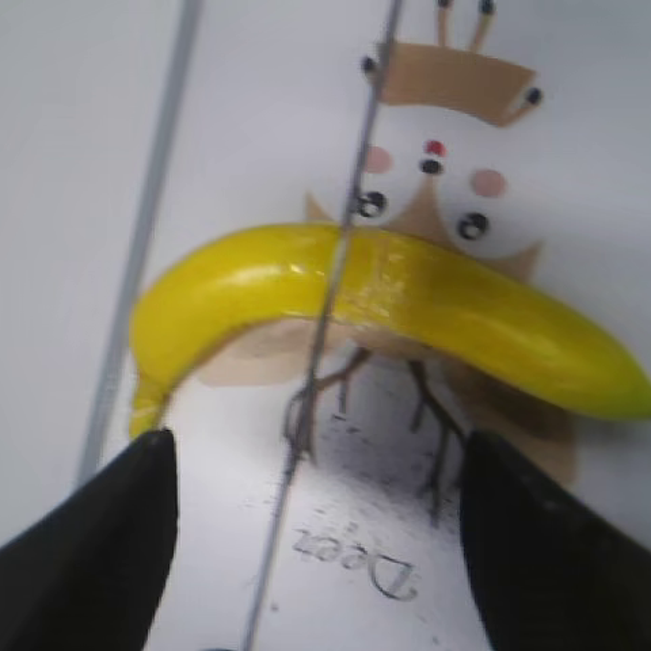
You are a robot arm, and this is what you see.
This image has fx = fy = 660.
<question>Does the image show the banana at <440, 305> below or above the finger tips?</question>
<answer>above</answer>
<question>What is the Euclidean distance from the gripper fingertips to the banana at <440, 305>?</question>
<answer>4.5 in</answer>
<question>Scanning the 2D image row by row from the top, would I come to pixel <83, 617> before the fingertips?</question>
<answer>no</answer>
